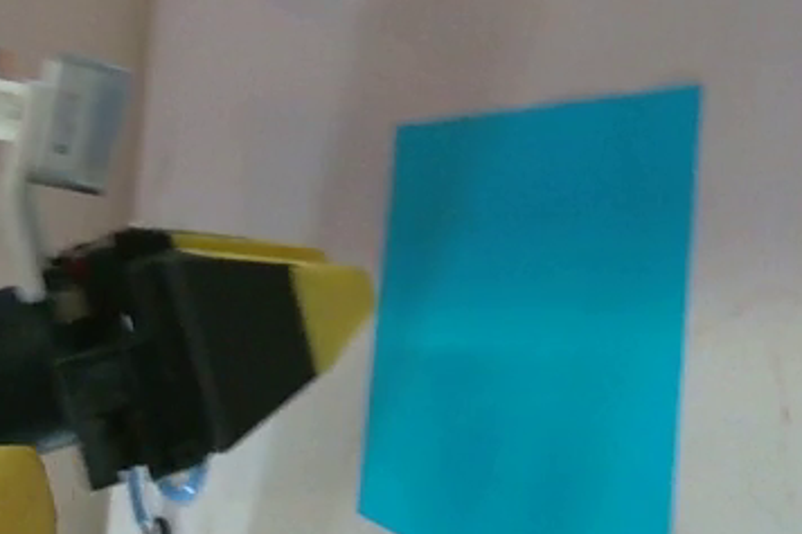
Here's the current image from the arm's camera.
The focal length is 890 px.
1. Robot self-check: advance 30 centimeters in gripper direction; still short of the sheet at (537,334)?
no
2. Where does the sheet at (537,334) sit, left or right, with respect to the gripper? Reply in plain English.
For the sheet at (537,334), it's right.
